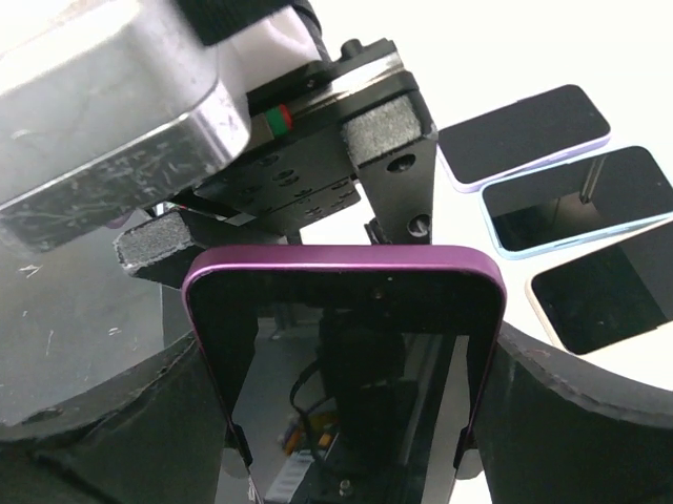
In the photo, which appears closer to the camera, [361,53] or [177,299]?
[361,53]

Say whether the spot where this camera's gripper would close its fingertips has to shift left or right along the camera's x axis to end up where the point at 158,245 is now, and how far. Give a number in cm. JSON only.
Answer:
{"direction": "left", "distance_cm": 5.1}

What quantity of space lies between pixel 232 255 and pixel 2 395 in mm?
458

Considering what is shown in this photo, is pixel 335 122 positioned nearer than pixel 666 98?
Yes

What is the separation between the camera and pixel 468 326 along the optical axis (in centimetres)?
10.6

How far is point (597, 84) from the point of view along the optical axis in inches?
16.84

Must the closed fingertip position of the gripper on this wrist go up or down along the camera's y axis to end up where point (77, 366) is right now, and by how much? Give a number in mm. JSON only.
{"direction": "down", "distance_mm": 88}

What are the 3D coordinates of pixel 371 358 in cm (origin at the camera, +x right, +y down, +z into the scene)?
(0.8, 2.3, 9.6)

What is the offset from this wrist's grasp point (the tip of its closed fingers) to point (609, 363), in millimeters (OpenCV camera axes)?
(195, 62, 172)

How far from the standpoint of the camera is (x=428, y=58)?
1.614 feet

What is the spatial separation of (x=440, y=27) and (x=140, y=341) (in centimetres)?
45.8

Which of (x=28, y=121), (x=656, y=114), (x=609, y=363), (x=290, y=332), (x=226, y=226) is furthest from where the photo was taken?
(x=656, y=114)

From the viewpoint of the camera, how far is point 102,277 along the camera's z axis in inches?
18.32

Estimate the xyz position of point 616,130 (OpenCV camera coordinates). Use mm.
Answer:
(254, -110, 402)

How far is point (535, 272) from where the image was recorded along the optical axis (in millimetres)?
362

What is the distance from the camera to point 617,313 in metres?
0.328

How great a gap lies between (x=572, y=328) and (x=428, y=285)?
0.284 meters

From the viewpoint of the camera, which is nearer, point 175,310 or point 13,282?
point 175,310

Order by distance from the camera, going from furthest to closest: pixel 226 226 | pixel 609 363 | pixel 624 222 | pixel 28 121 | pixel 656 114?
pixel 656 114 → pixel 624 222 → pixel 609 363 → pixel 226 226 → pixel 28 121

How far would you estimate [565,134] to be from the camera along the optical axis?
40.1 centimetres

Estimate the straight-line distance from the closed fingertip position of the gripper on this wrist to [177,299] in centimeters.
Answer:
32.0

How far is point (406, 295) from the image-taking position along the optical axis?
0.333ft

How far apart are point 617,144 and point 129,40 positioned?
44.0cm

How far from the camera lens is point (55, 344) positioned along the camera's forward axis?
1.450 feet

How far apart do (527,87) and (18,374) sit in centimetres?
56.7

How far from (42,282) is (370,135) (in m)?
0.487

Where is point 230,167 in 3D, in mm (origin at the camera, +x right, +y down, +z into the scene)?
(-28, -22, 121)
